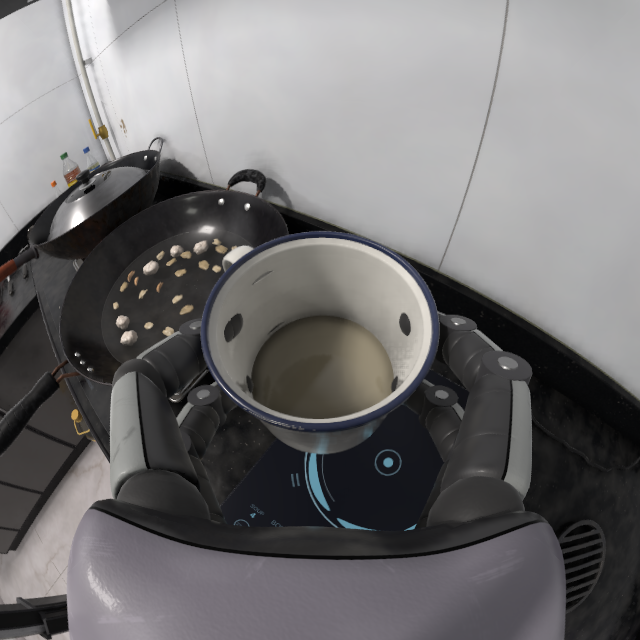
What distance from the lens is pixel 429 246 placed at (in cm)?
41.0

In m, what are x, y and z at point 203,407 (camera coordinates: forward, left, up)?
(0.113, 0.052, -0.039)

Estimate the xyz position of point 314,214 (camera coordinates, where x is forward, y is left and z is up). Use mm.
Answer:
(515, 11, 204)

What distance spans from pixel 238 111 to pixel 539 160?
0.500 metres

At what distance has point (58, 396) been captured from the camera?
2.595 feet

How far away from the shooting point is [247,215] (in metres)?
0.486

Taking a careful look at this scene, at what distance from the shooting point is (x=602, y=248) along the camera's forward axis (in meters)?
0.215

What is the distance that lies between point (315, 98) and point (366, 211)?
20.4cm

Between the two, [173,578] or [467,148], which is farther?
[467,148]

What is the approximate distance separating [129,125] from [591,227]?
1219 mm

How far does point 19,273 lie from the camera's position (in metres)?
0.662

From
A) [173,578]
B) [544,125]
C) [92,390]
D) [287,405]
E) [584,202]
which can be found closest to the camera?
[173,578]

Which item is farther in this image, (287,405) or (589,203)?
(589,203)

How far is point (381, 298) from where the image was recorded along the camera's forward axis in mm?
136

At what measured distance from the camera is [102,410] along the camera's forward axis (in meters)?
0.381

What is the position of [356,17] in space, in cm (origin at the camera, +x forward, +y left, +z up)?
(19.5, -4.5, 37.1)

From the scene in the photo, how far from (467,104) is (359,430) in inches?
13.73

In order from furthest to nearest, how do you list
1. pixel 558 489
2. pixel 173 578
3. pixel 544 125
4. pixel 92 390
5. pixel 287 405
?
1. pixel 92 390
2. pixel 558 489
3. pixel 544 125
4. pixel 287 405
5. pixel 173 578

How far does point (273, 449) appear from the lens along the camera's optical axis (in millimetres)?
319

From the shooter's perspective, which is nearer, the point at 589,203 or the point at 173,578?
the point at 173,578

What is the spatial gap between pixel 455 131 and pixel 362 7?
201 millimetres

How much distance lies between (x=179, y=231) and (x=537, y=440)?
787 millimetres

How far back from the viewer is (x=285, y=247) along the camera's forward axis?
0.124 m
